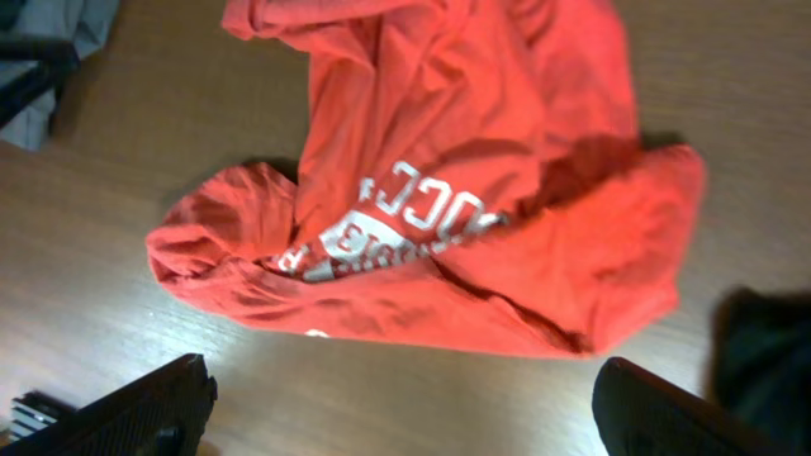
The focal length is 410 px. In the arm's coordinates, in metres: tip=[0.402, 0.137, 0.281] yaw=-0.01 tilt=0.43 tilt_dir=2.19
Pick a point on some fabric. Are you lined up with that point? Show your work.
Fabric: pixel (477, 228)
Going straight down, the gripper lands at: (486, 242)
Gap right in the picture ≈ -0.009 m
Gap up in the picture ≈ 0.010 m
Picture right, in the arm's axes = (cos(yaw), sin(yaw)) = (cos(-0.01), sin(-0.01)) = (1.000, -0.010)
Picture up, in the arm's axes = (-sin(yaw), cos(yaw)) = (0.010, 1.000)
Move = gap right · picture right + gap up · picture up = -0.009 · (1.000, -0.010) + 0.010 · (0.010, 1.000) = (-0.009, 0.010) m
New position = tip + move = (0.402, 0.137) + (-0.009, 0.010) = (0.393, 0.147) m
Distance to move = √((-0.009)² + 0.010²) = 0.013 m
Lined up (within 0.02 m)? 0.013 < 0.02, so yes
